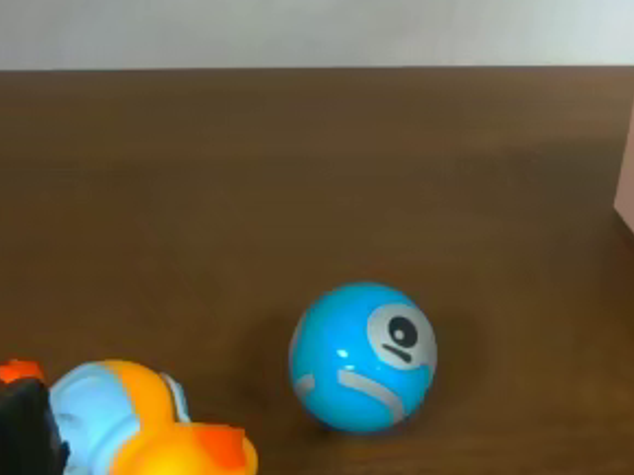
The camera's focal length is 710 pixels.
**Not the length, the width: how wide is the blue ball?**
55 millimeters.

